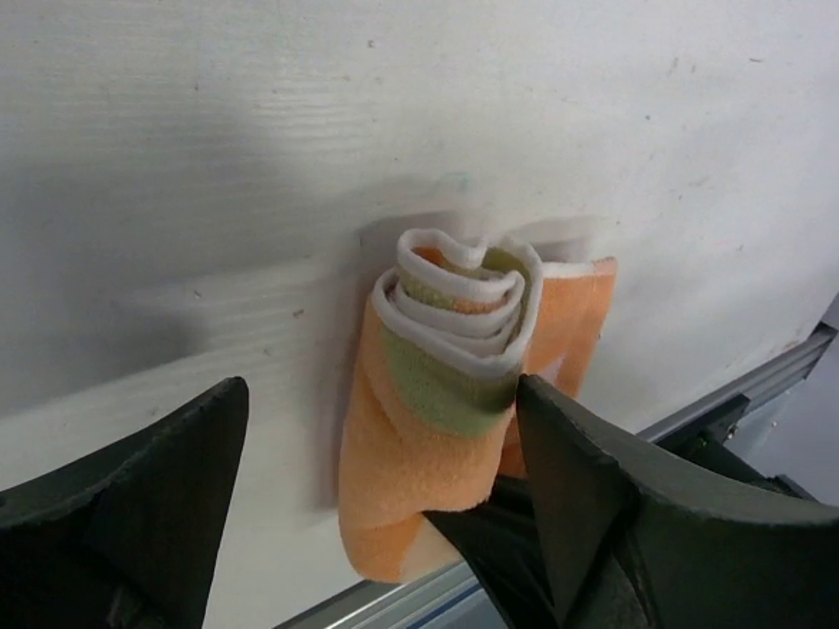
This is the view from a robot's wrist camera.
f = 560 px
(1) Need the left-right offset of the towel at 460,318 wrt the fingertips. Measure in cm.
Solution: right by 2 cm
